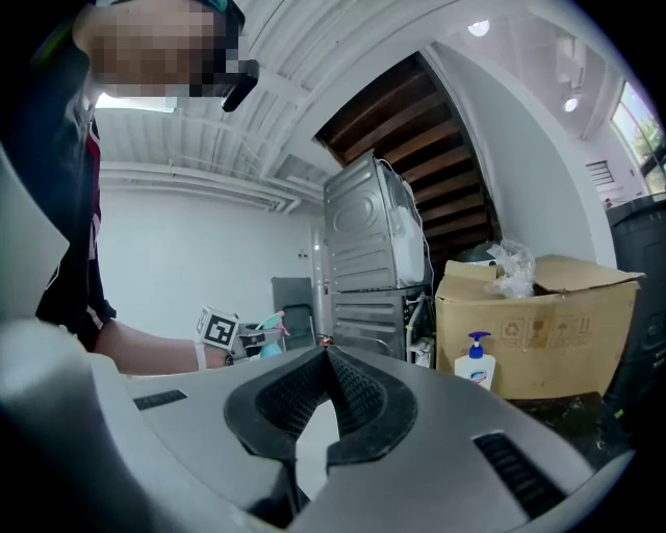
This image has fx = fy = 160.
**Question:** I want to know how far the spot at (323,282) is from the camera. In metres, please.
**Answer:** 2.78 m

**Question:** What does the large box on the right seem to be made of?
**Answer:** brown cardboard

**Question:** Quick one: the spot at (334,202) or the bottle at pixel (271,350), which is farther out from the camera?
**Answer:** the spot at (334,202)

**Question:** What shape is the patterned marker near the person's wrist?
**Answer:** roughly square

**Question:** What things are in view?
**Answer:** A person, a black gripper, a cardboard box, a pump bottle, stacked grey appliances, a patterned black-and-white marker and some clear plastic.

